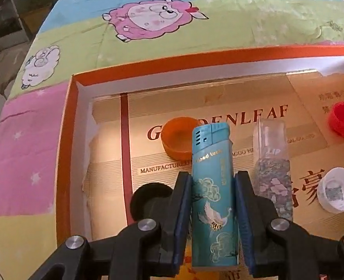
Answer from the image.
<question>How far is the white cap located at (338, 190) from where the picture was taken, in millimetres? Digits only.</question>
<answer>127</answer>
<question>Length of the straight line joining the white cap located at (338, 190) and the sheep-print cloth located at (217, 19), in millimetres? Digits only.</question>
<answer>234</answer>
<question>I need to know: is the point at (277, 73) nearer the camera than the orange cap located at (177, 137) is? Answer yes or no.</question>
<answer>no</answer>
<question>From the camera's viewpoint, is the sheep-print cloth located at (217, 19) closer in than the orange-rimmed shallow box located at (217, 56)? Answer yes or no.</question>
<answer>no</answer>
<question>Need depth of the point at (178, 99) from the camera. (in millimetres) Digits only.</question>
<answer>193</answer>
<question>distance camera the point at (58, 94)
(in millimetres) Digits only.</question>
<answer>213</answer>
